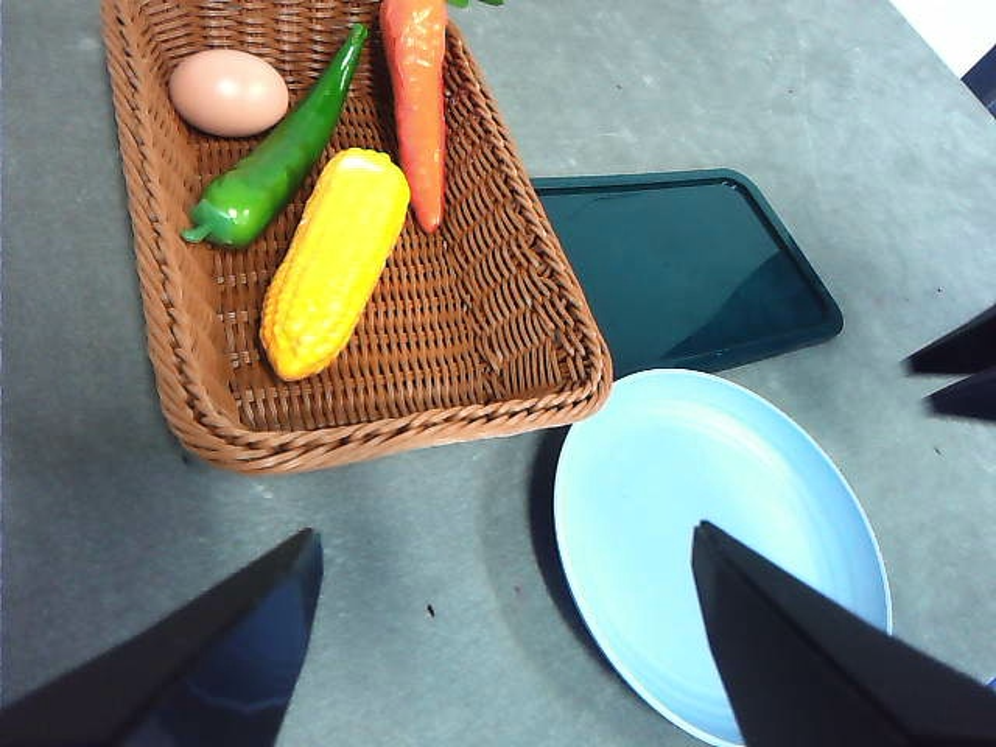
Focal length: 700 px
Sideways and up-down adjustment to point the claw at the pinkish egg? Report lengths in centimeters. left: 14.7, up: 7.9
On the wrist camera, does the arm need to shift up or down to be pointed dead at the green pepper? up
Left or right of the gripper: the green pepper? left
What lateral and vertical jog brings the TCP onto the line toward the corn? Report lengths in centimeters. left: 8.1, up: 0.8
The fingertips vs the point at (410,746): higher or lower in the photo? higher
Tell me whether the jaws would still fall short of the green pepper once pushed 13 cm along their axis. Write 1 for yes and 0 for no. 1
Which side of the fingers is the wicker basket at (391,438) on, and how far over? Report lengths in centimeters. left: 4.8
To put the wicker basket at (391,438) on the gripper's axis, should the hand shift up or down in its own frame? down
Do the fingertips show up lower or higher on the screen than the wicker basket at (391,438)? lower
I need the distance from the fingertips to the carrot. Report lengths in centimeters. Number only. 34.2
